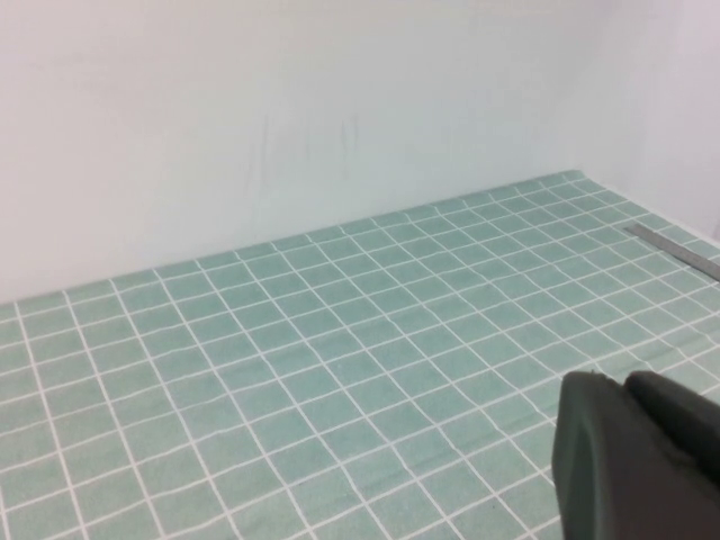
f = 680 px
### Give me the range from the camera to the surface at (395,257). Measure in centimeters. Reply in plain English.
Roughly 81.1 centimeters.

### How much extra depth does the surface at (669,48) have over the surface at (142,450)? Measure in centimeters. Reply in plain English.
My estimate is 41.3 centimeters.

### In terms of depth, which comes first from the camera: the surface at (700,210) or the surface at (248,81)? Reply in plain English.
The surface at (248,81), by the look of it.

### Estimate how far from the lens the surface at (557,326) is. Measure in centimeters. Reply in plain English.
The depth is 70.4 centimeters.

### Can you tell how far the surface at (177,347) is from the camera? Measure in centimeters. Reply in plain English.
About 66.5 centimeters from the camera.

### The surface at (142,450) and the surface at (669,48): distance? Measure in centimeters. Reply in plain English.
That's roughly 87.8 centimeters.

